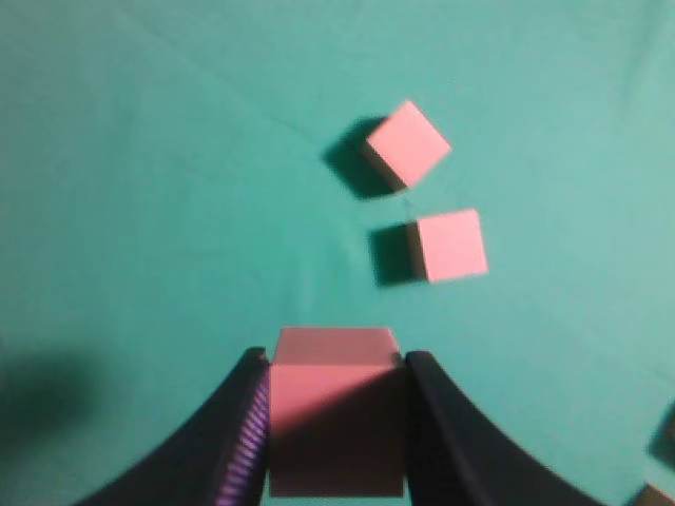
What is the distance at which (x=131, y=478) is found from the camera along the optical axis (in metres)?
0.070

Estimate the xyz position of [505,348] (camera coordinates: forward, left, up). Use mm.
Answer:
(290, -92, -64)

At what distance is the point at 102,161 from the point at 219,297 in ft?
0.302

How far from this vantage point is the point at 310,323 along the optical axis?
0.277 metres

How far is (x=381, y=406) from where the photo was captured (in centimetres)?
10.6

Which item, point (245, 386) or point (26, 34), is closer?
point (245, 386)

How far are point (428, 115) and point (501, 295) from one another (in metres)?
0.109

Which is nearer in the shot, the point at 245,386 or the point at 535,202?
the point at 245,386

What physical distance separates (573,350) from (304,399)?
235 millimetres

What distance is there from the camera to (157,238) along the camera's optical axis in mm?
269

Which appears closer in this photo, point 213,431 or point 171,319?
point 213,431

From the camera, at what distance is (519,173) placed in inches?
11.55

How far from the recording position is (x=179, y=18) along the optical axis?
0.276m

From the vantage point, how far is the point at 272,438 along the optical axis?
106 mm

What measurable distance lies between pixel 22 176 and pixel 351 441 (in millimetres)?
236

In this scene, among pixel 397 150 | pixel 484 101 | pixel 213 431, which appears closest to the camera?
pixel 213 431

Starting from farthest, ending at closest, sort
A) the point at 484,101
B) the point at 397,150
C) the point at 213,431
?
the point at 484,101, the point at 397,150, the point at 213,431

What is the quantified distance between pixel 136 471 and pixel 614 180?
0.986 ft

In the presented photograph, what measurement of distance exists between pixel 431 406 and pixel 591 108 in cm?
26.7

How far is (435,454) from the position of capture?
8.6 centimetres

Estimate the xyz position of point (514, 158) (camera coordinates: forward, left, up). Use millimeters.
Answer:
(293, -98, 43)

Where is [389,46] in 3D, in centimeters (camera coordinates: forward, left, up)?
(28.7, -2.8, 10.4)

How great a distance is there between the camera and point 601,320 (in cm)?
29.6
